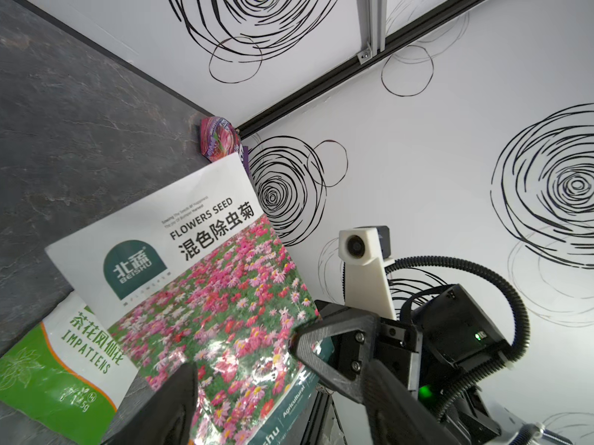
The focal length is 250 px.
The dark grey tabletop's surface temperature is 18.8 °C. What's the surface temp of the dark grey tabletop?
18.8 °C
Depth of the spot at (460, 297) from the viewer? Round it.
The z-distance from the camera to the spot at (460, 297) is 25 cm.
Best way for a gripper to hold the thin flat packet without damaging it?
Pinch an edge gently, don't crease it
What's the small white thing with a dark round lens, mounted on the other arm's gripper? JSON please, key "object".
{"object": "camera"}
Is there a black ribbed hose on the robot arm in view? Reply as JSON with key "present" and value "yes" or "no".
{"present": "yes"}
How far does the spot at (39, 316) lie from the point of view of this shot? Round it.
The spot at (39, 316) has a depth from the camera of 20 cm.
Give the 3D distance separating the red-pink flower-field seed packet at (218, 292) and the spot at (96, 428). Round it.
The distance from the red-pink flower-field seed packet at (218, 292) to the spot at (96, 428) is 19 cm.
